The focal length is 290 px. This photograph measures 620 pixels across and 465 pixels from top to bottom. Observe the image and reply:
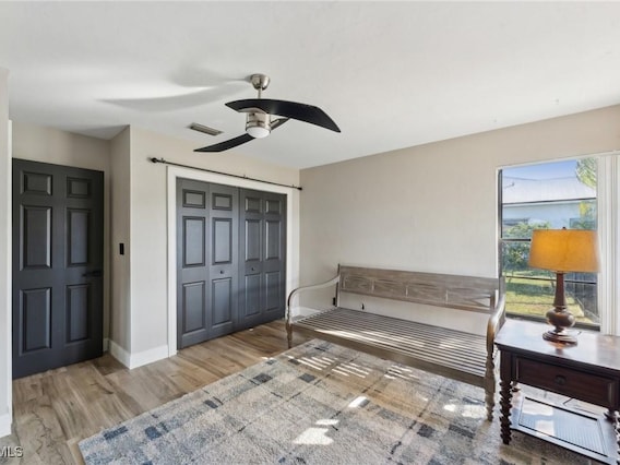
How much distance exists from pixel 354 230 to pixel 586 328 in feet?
7.90

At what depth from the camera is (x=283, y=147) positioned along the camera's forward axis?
11.6 feet

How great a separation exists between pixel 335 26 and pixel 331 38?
9cm

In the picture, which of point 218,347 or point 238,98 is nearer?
point 238,98

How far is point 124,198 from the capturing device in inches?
111

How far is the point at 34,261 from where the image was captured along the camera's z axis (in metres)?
2.56

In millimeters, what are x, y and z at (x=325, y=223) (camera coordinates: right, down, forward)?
(222, -139, 4328)

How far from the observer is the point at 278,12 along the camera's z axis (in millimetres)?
1374

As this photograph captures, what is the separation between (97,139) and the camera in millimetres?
3099

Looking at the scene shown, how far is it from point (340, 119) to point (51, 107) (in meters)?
2.42

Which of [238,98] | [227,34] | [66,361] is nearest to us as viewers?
[227,34]

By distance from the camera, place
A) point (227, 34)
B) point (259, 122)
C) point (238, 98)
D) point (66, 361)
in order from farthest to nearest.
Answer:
point (66, 361) > point (238, 98) > point (259, 122) > point (227, 34)

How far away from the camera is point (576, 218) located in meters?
2.69

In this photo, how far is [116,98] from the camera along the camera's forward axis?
2.19 meters

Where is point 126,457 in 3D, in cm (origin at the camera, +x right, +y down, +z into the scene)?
(-105, 129, 162)

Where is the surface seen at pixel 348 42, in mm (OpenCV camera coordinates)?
(207, -1043, 1607)

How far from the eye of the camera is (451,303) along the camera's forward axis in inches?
121

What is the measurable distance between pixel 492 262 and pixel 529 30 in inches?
82.2

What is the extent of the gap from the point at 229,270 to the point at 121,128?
1953 mm

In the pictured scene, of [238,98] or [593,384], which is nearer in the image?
[593,384]

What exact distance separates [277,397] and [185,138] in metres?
2.73

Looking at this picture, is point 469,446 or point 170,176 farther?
point 170,176

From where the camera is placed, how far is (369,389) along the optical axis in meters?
2.46
